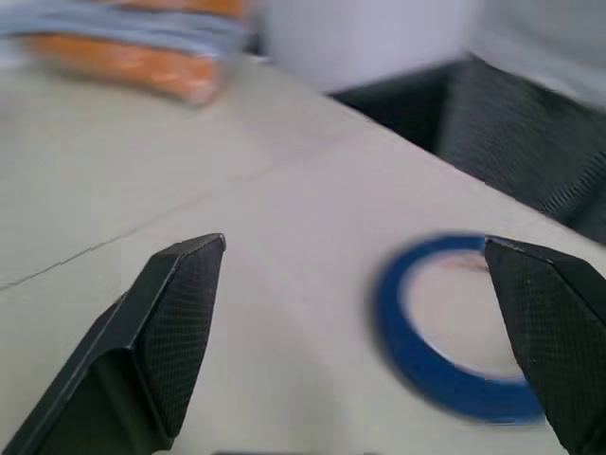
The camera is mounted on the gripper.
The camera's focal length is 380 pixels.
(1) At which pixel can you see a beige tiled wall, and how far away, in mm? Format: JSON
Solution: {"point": null, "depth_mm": null}
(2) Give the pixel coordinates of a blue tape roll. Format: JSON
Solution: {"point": [454, 394]}
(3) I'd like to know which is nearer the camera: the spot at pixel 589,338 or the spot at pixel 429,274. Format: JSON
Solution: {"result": "spot at pixel 589,338"}
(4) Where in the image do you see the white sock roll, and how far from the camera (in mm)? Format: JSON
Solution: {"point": null, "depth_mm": null}
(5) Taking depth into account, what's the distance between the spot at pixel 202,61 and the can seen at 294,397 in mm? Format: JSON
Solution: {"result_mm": null}
